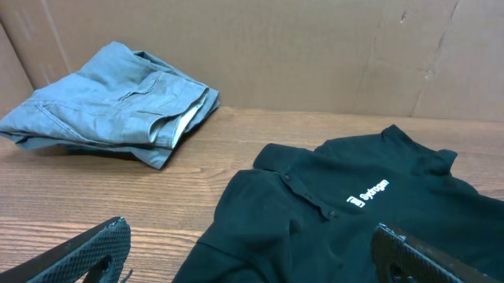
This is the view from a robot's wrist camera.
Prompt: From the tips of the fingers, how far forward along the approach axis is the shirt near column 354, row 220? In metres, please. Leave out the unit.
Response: 0.165

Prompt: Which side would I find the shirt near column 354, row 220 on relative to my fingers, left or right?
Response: right

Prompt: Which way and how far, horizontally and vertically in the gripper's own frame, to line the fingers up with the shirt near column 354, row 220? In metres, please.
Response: right 0.124, down 0.149

